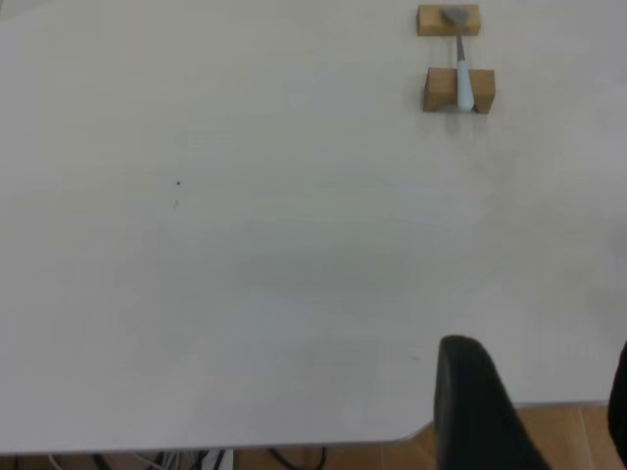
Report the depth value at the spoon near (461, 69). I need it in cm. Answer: Roughly 55.7 cm
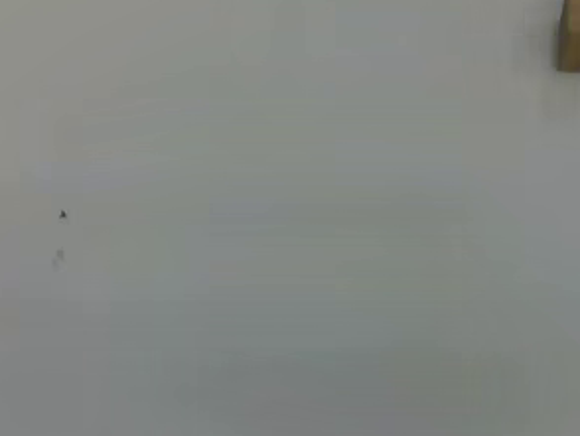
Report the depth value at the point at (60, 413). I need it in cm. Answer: Roughly 51.8 cm
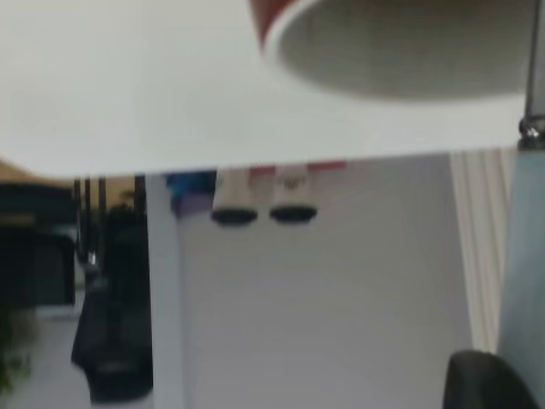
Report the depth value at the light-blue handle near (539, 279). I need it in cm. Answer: Roughly 11.7 cm
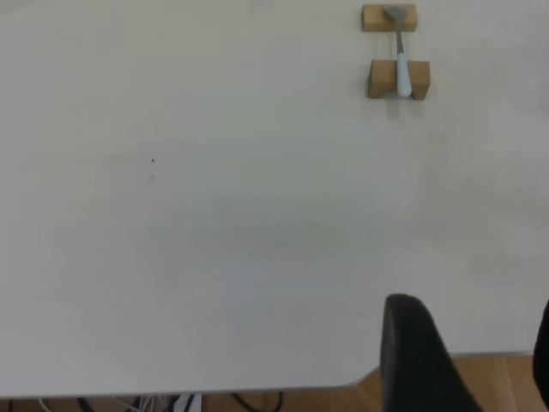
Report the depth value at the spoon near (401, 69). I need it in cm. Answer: Roughly 55.1 cm
